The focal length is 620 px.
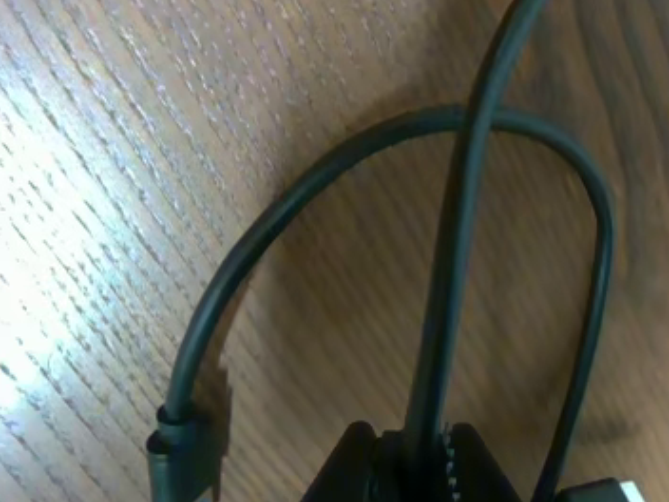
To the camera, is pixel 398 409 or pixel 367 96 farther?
pixel 398 409

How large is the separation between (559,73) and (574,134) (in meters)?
0.015

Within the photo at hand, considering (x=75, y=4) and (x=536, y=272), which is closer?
(x=75, y=4)

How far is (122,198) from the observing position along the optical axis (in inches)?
5.16

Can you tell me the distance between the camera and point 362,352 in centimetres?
14.8

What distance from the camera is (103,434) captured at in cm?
14.3

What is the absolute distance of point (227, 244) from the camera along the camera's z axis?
0.137m

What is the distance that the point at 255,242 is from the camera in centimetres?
13.5

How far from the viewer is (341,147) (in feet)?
0.441

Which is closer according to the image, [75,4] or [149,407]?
[75,4]

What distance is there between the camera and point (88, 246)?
132 millimetres

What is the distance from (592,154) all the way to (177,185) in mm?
97

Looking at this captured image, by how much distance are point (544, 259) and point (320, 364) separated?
61mm

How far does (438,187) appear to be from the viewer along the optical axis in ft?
0.463

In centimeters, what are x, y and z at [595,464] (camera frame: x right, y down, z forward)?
(7.5, 6.2, 17.0)

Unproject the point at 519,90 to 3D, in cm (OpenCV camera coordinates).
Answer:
(4.3, -3.7, 13.9)

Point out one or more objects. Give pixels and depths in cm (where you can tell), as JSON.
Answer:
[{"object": "flat plug", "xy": [181, 480], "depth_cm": 14.2}, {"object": "black cable", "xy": [455, 223]}]

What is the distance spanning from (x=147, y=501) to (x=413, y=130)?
0.342 ft
